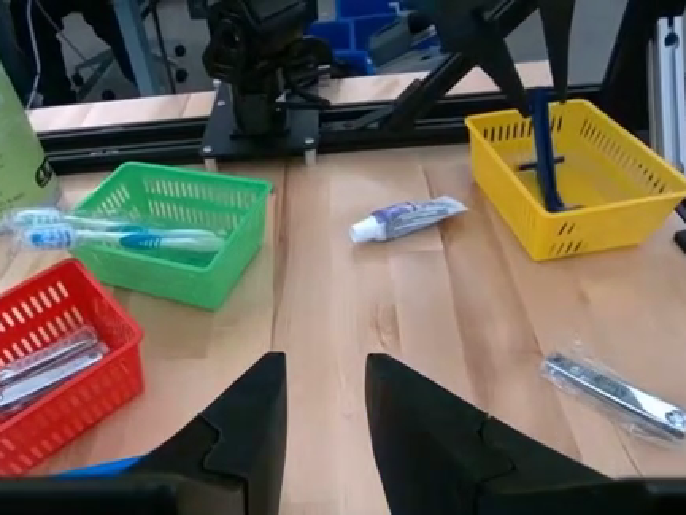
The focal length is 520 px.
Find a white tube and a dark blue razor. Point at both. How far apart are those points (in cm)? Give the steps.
White tube: pixel (407, 218), depth: about 43.1 cm
Dark blue razor: pixel (543, 147), depth: about 41.1 cm
Gap in the image plane: about 11.9 cm
Depth gap = 43.1 - 41.1 = 2.0 cm
Straight-line distance = sqrt(gap in the image plane^2 + depth gap^2) = sqrt(11.9^2 + 2.0^2) = 12.1 cm
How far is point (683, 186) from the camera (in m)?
0.361
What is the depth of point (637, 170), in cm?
40.7
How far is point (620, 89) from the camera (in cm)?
49.2
